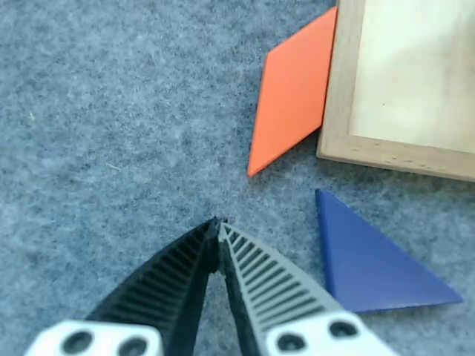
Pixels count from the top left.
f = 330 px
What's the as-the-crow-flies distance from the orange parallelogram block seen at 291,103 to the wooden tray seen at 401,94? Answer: About 0.044 m apart.
